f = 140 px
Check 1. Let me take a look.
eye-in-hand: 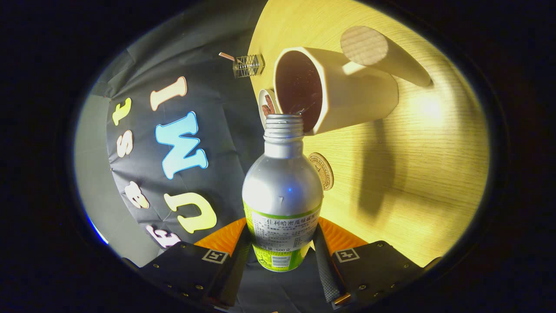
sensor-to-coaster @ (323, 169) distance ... 0.347 meters
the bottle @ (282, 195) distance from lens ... 0.086 meters
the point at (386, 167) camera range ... 0.177 meters
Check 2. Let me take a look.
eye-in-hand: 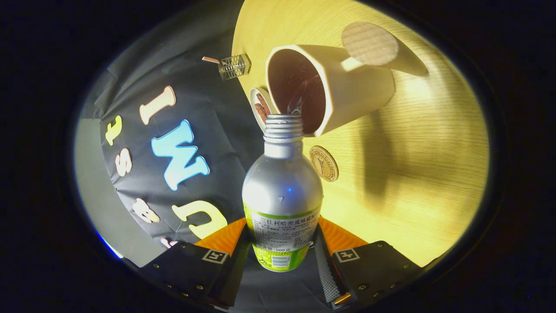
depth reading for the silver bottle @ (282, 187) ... 0.087 meters
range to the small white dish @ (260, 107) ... 0.443 meters
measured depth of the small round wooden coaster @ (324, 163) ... 0.359 meters
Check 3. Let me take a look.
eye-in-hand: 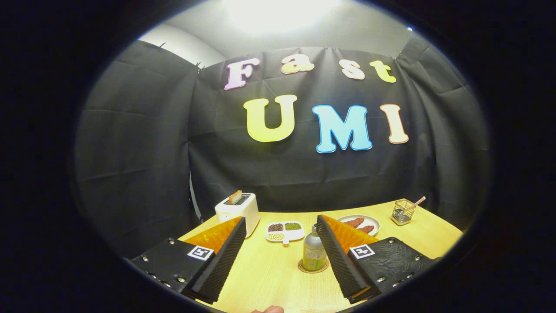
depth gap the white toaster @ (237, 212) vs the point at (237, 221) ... 0.298 meters
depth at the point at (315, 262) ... 0.241 meters
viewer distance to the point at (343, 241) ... 0.086 meters
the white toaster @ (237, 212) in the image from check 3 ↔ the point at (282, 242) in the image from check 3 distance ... 0.200 meters
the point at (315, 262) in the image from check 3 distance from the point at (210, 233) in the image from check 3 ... 0.278 meters
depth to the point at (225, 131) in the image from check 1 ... 0.669 meters
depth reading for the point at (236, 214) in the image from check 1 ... 0.711 meters
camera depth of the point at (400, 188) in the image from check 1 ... 0.157 meters
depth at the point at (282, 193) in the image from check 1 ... 0.086 meters
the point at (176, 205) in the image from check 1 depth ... 0.628 meters
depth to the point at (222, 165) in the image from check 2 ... 0.671 meters
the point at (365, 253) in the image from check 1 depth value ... 0.061 meters
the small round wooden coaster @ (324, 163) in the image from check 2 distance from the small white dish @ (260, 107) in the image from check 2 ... 0.294 meters
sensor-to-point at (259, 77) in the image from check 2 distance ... 0.405 meters
